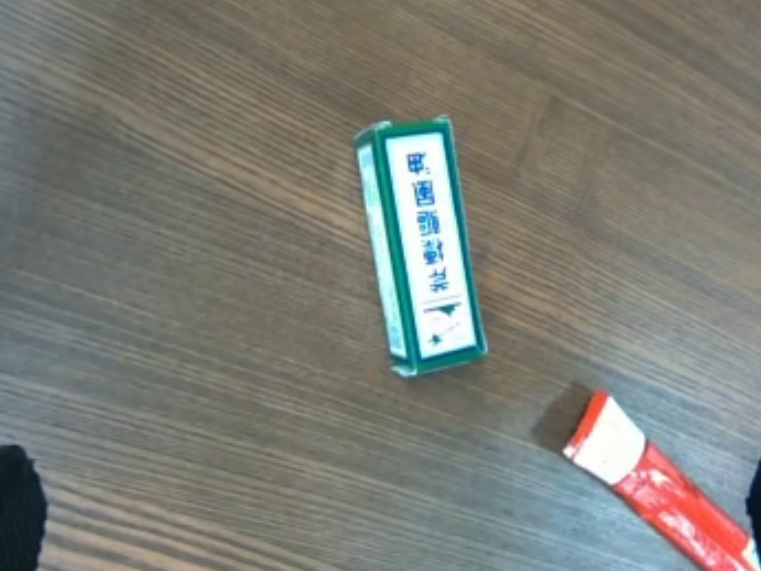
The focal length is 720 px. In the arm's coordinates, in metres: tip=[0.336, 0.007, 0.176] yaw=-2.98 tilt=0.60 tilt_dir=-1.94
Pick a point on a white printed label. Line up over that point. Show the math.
White printed label: at (422, 177)
Spot straight below the gripper: (238, 344)
Error right in the picture ~ 0.064 m
Error up in the picture ~ 0.065 m
Picture right, in the arm's axes = (cos(yaw), sin(yaw)) = (cos(-2.98), sin(-2.98)) = (-0.987, -0.161)
Picture up, in the arm's axes = (-sin(yaw), cos(yaw)) = (0.161, -0.987)
Move = error right * picture right + error up * picture up = 0.064 * (-0.987, -0.161) + 0.065 * (0.161, -0.987) = (-0.053, -0.074) m
Target = tip + move = (0.336, 0.007) + (-0.053, -0.074) = (0.283, -0.067) m
Distance to move = sqrt((-0.053)**2 + (-0.074)**2) = 0.091 m
Lined up before moving (within 0.02 m)? 0.091 >= 0.02, so no
